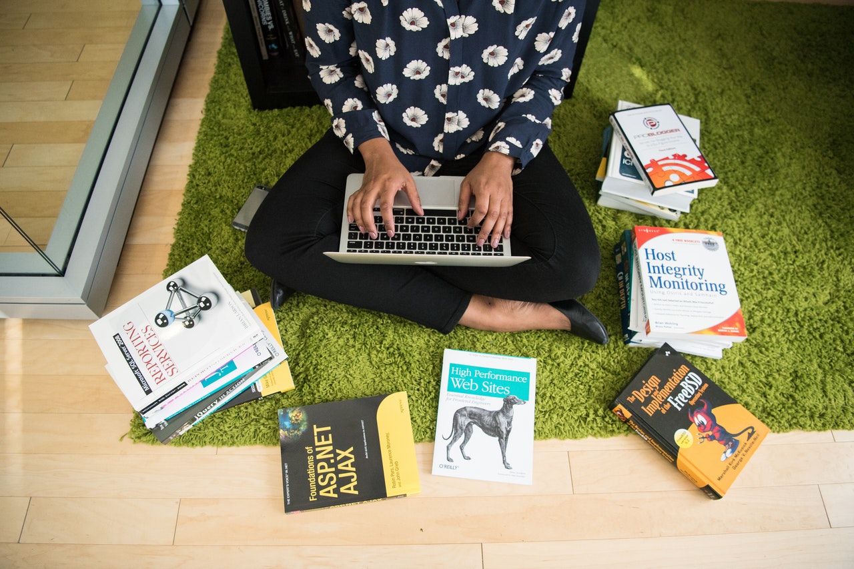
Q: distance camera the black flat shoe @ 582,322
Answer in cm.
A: The estimated depth of the black flat shoe @ 582,322 from the camera is 120.0 centimeters.
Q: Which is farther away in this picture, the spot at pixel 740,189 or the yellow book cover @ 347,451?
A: Depth comparison of the spot at pixel 740,189 and the yellow book cover @ 347,451: the farther is the spot at pixel 740,189.
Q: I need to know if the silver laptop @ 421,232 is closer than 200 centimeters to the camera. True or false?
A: true
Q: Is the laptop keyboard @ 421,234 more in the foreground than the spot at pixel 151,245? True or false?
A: true
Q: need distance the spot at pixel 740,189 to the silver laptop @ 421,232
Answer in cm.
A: Taking depth into account, the spot at pixel 740,189 and the silver laptop @ 421,232 are 79.1 centimeters apart.
